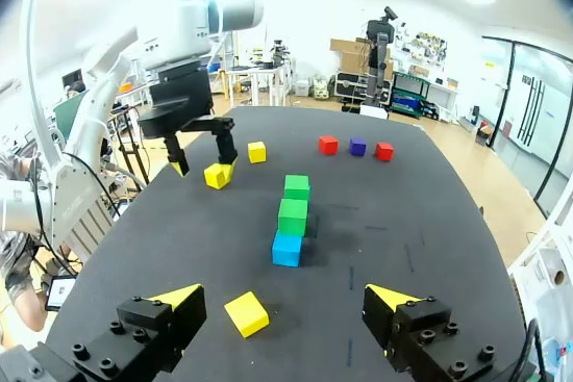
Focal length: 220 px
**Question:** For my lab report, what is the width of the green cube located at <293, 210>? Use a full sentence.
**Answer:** For the green cube located at <293, 210>, the width is 1.2 inches.

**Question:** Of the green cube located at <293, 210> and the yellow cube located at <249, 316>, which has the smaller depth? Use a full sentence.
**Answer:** Weighing the green cube located at <293, 210> against the yellow cube located at <249, 316> for camera distance, the nearer is the yellow cube.

